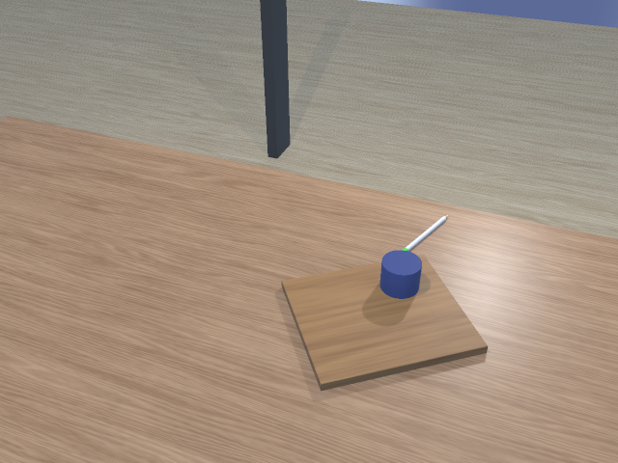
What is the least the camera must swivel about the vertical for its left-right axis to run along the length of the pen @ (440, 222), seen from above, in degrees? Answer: 49
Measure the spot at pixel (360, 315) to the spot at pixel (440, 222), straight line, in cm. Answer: 25
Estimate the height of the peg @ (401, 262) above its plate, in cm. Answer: 4
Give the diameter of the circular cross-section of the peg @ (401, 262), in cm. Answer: 5
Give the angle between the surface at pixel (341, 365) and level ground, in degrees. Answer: 0
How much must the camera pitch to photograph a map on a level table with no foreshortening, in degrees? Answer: 54
